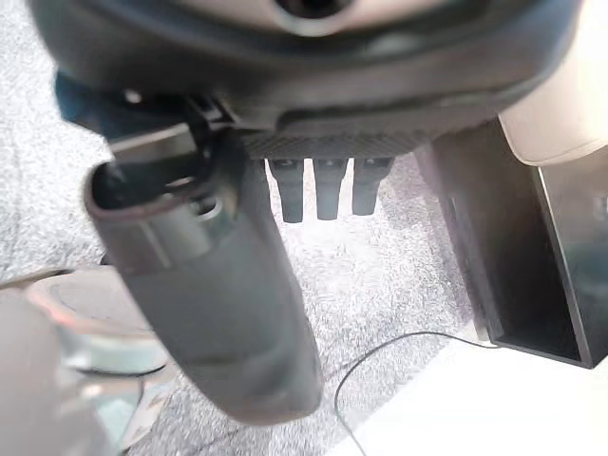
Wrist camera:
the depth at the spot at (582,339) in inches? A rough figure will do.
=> 18
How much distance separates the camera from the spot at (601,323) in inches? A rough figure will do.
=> 19
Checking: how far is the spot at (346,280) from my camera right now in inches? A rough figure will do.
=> 22
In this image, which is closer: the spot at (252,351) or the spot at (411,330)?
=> spot at (252,351)
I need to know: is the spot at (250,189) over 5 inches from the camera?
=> No.
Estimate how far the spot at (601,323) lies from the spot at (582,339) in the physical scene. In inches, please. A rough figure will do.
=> 2
